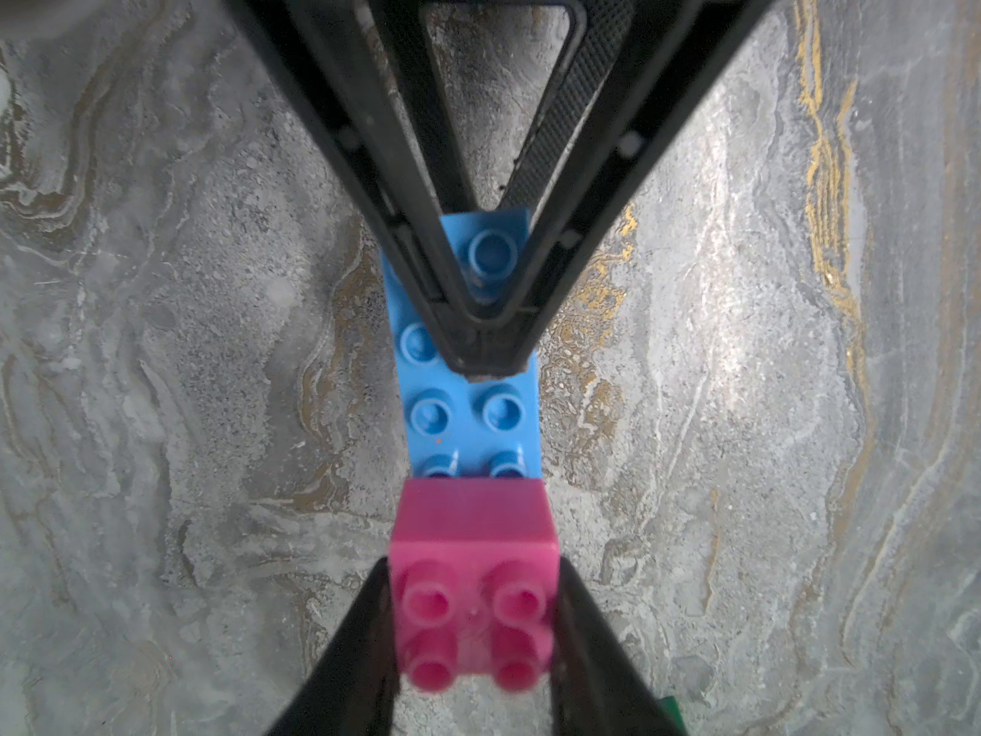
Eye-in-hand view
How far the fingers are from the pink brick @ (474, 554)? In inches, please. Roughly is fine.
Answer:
~1 in
